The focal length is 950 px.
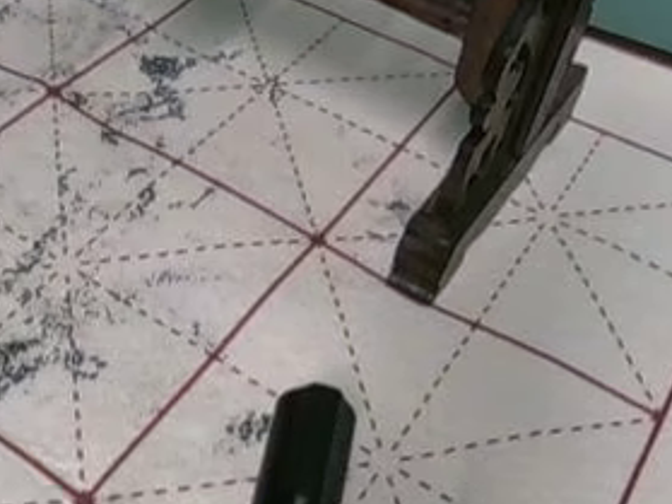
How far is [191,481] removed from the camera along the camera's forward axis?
0.697 feet

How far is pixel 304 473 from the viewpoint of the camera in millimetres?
197

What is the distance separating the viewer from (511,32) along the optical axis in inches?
8.56

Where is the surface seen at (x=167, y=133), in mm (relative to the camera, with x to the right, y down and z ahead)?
(-52, -36, 288)

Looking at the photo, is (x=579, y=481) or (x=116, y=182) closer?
(x=579, y=481)

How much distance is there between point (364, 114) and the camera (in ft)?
1.006

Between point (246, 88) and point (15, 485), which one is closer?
point (15, 485)

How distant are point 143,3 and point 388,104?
0.097 metres

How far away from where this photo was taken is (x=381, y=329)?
249 millimetres

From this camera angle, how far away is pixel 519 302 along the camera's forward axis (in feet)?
0.858

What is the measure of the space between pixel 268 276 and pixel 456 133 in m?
0.087

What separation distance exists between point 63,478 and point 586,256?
155mm

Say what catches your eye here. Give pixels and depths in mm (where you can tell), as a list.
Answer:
- gridded mat [603,276]: 271 mm
- water-based marker [287,483]

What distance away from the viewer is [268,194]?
277mm

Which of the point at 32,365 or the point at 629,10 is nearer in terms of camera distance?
the point at 32,365

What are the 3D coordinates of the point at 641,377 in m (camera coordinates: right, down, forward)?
(0.076, 0.032, 0.250)

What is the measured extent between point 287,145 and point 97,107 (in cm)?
6.1

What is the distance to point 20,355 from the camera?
8.96 inches
